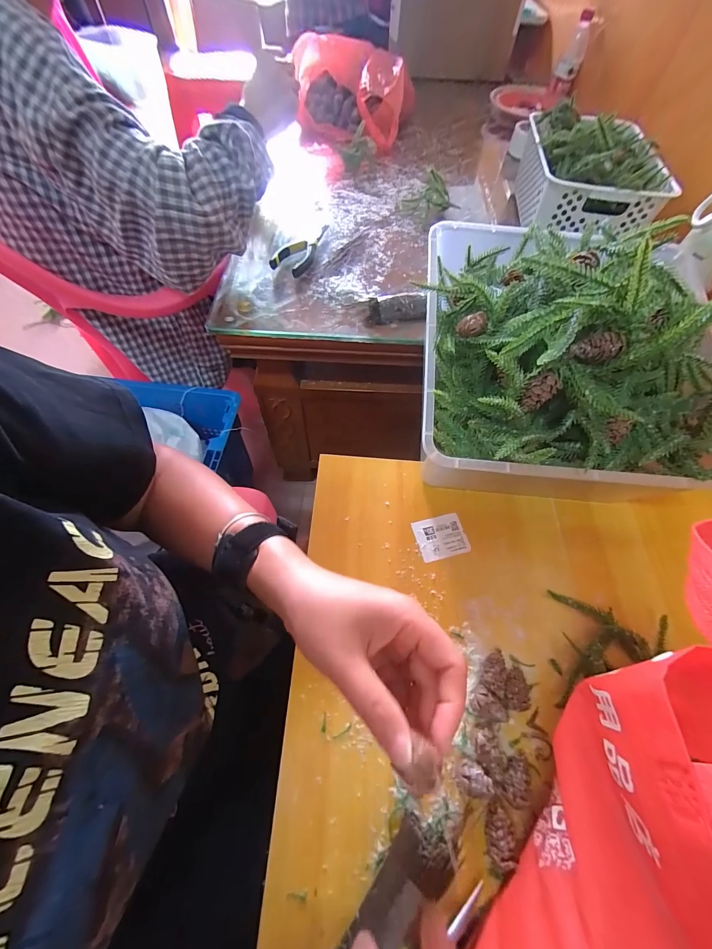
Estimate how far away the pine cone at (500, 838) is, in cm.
26.8
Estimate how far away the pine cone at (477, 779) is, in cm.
28.8
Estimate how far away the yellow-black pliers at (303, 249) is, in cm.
60.2
